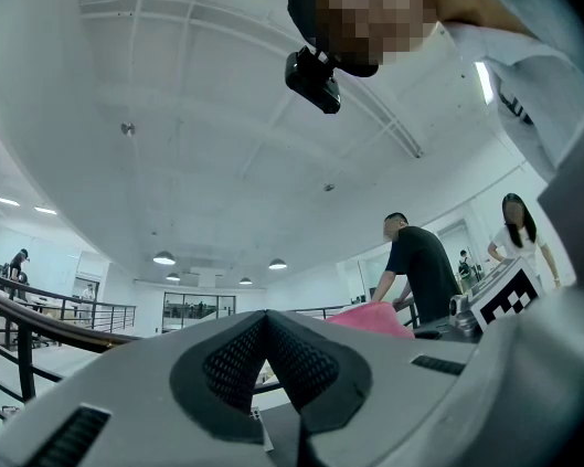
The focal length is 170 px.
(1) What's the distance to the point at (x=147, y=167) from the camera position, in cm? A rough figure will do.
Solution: 235 centimeters
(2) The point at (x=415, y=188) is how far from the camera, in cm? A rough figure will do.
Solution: 303 centimeters
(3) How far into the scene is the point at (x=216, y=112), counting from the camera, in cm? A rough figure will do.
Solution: 191 centimeters
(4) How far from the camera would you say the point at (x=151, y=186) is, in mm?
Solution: 2759 millimeters
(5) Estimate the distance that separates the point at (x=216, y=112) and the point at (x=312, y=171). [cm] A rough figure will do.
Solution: 211 centimeters
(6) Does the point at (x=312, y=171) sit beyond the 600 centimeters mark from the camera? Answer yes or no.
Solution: no
